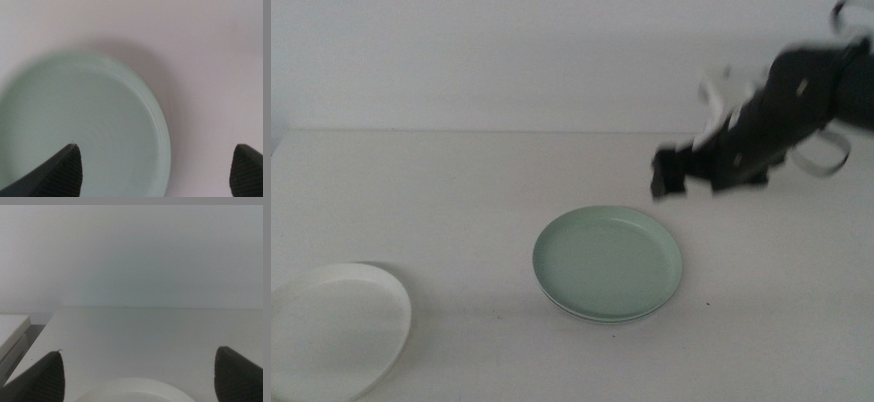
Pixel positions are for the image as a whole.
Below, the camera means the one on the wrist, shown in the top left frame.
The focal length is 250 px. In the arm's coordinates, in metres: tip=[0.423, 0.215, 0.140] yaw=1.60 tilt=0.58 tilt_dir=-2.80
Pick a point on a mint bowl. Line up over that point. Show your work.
Mint bowl: at (76, 126)
Spot straight below the gripper: (174, 155)
Offset right in the picture ~ -0.098 m
Offset up in the picture ~ 0.028 m
Picture right, in the arm's axes = (cos(yaw), sin(yaw)) = (cos(1.60), sin(1.60)) = (-0.029, 1.000)
Picture up, in the arm's axes = (-sin(yaw), cos(yaw)) = (-1.000, -0.029)
Move = offset right * picture right + offset up * picture up = -0.098 * (-0.029, 1.000) + 0.028 * (-1.000, -0.029) = (-0.025, -0.099) m
New position = tip + move = (0.423, 0.215) + (-0.025, -0.099) = (0.398, 0.116) m
Distance to move = sqrt((-0.025)**2 + (-0.099)**2) = 0.102 m
Lined up already (within 0.02 m)? 0.102 >= 0.02, so no
